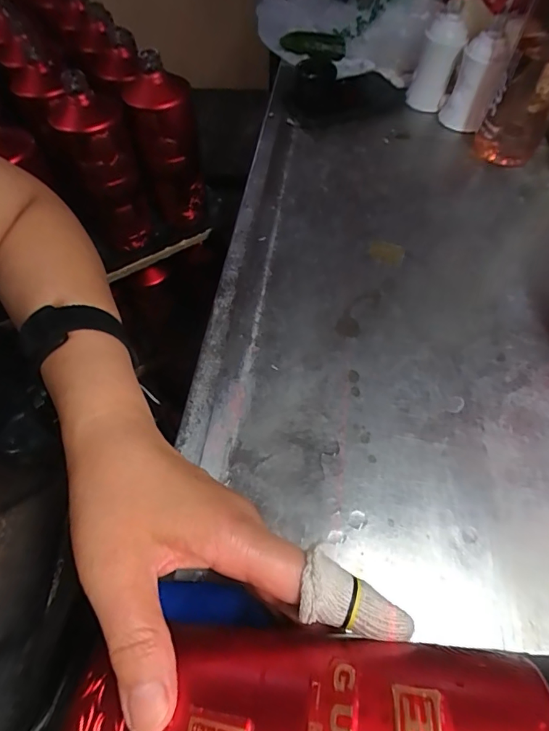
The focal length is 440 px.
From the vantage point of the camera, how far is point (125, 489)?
7.56 inches

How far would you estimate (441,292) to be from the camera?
460 millimetres

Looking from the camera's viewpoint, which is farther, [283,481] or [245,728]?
[283,481]

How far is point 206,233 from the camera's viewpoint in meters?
0.684

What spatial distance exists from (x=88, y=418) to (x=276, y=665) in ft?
0.452

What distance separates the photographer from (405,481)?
0.333m

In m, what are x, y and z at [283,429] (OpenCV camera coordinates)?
(0.007, 0.051, 0.352)

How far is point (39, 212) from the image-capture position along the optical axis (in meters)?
0.311

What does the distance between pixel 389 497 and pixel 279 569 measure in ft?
0.522

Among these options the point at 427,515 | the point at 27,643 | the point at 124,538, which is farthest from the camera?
the point at 427,515

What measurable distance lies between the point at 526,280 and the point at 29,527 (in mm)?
507

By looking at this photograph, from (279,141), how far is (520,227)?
32.8cm

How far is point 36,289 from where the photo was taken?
0.282 metres

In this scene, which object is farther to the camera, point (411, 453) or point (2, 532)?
point (411, 453)

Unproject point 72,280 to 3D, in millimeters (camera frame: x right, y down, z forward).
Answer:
(-130, -55, 285)

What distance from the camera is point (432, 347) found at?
0.410m

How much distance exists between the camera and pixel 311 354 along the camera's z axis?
39.6 centimetres

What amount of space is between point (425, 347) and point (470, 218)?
232 millimetres

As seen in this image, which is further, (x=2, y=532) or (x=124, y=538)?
(x=2, y=532)

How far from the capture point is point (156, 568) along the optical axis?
0.613 feet

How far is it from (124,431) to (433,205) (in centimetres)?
48.5

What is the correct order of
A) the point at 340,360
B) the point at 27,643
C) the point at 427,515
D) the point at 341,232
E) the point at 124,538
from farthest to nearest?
the point at 341,232, the point at 340,360, the point at 427,515, the point at 27,643, the point at 124,538

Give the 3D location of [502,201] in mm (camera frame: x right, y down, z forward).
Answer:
(289, -208, 563)
